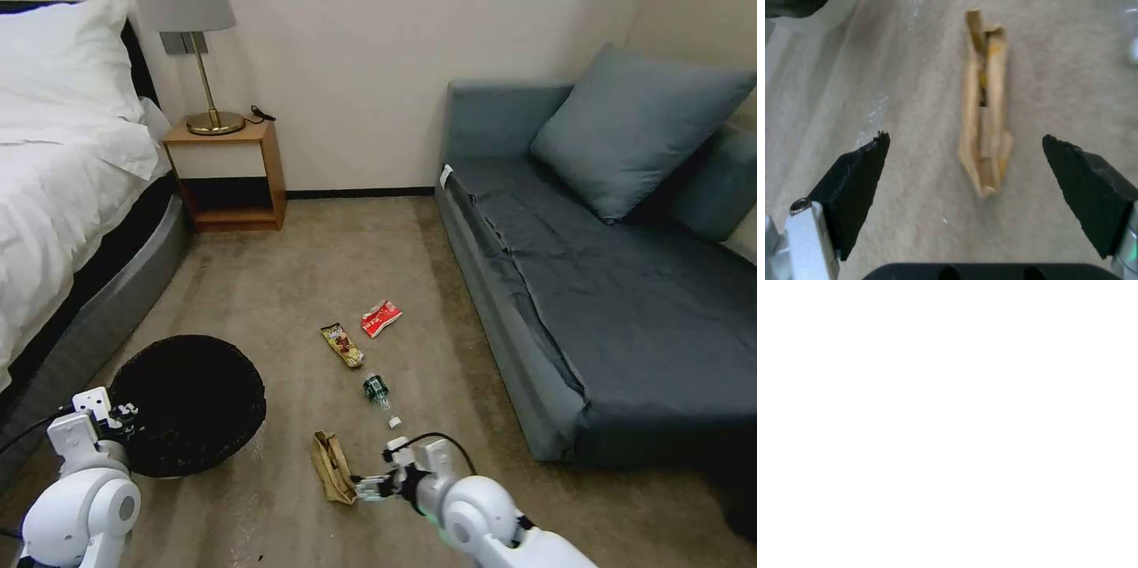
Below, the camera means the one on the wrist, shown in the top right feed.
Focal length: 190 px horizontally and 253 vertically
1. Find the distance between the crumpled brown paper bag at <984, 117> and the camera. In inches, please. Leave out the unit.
10.0
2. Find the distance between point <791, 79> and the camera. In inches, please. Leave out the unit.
18.2
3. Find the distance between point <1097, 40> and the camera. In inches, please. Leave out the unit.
10.1
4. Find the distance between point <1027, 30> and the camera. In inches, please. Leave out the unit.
11.5
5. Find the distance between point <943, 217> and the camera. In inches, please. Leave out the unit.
10.8
